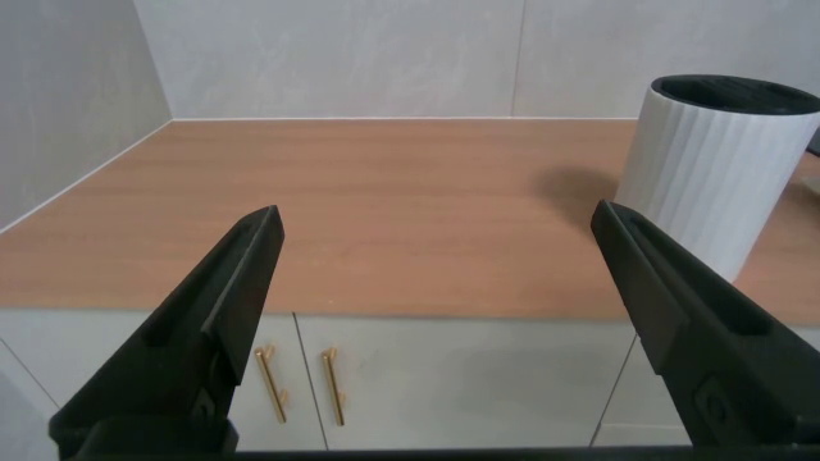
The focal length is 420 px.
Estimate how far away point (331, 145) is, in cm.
81.8
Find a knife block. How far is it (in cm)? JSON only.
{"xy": [714, 161], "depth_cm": 37.7}
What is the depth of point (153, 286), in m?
0.478
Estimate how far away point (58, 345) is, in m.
0.508
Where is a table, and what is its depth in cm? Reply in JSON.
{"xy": [383, 204], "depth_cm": 62.4}
